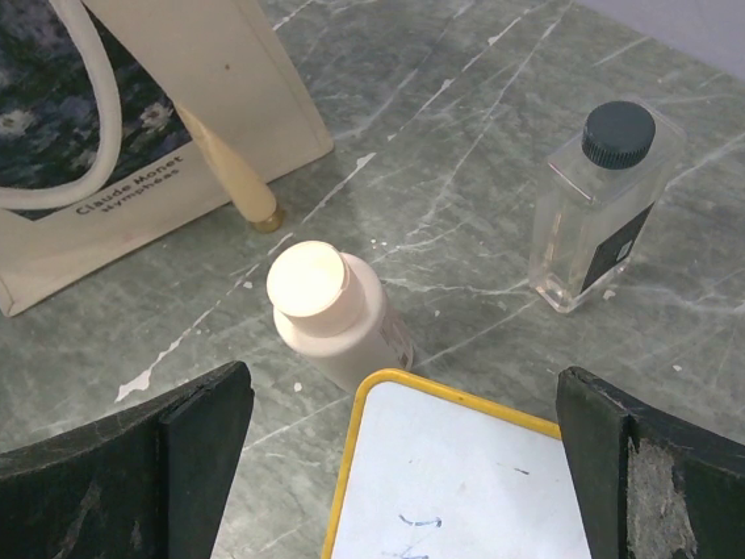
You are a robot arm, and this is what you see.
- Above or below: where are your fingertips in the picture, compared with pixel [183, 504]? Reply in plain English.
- In the picture, the fingertips are above pixel [183, 504].
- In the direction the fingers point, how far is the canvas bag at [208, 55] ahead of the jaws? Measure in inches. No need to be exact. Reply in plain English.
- Measured along the approach axis, the fingertips are short of the canvas bag at [208, 55] by 12 inches.
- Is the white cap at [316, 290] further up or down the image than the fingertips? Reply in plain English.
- The white cap at [316, 290] is further up in the image.
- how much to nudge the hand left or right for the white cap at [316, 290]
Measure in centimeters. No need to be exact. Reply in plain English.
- The lateral shift required before the jaws line up with the white cap at [316, 290] is 6 centimeters left.
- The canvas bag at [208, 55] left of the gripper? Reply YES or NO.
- YES
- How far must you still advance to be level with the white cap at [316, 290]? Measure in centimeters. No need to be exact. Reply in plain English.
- In the gripper's forward direction, the gap from the tips to the white cap at [316, 290] measures 11 centimeters.
